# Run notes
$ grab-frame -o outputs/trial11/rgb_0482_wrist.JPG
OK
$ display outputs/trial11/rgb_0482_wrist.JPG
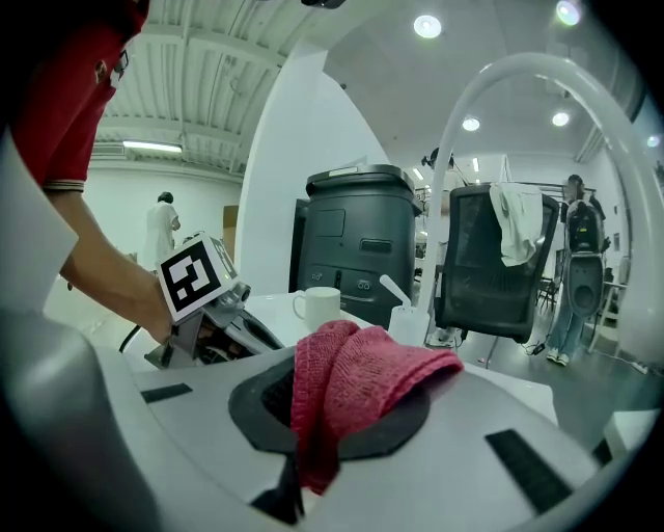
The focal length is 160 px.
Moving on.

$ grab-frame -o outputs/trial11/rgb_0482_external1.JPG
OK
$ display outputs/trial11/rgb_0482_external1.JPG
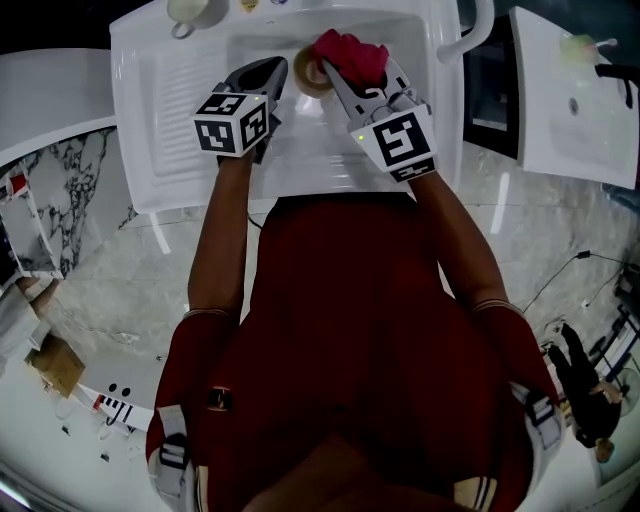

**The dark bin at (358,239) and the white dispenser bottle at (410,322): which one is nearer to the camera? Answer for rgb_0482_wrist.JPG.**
The white dispenser bottle.

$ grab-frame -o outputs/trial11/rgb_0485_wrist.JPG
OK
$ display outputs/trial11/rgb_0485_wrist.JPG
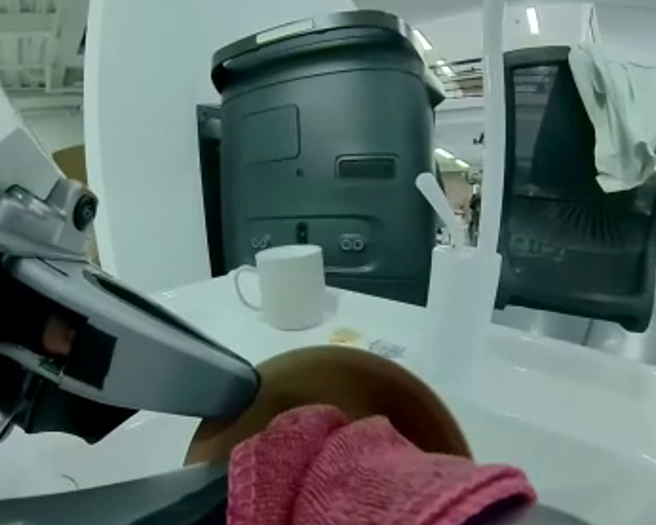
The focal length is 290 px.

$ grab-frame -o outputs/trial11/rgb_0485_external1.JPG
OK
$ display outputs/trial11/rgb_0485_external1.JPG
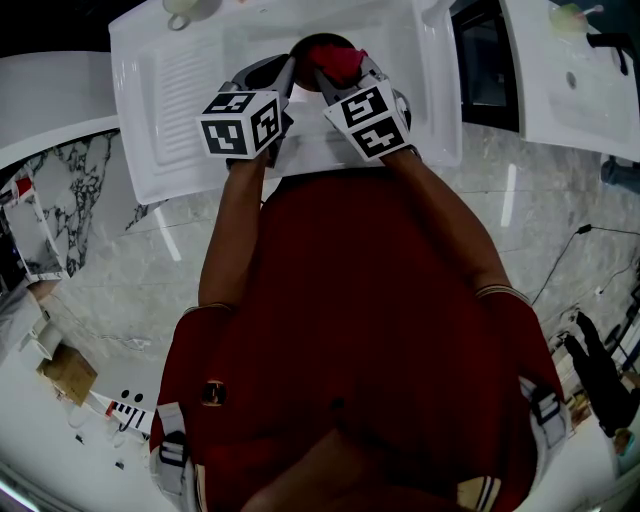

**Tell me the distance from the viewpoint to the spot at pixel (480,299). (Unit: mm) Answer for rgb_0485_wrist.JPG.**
~214 millimeters.

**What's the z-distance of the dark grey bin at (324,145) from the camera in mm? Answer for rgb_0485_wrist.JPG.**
~620 millimeters.

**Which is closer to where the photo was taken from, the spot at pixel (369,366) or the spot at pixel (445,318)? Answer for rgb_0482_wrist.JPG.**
The spot at pixel (369,366).

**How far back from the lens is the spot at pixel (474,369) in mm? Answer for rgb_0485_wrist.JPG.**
~229 millimeters.

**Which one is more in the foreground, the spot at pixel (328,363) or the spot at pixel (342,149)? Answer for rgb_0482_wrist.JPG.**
The spot at pixel (328,363).

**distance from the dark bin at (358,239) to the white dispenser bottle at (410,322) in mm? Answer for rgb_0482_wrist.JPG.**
~478 millimeters.

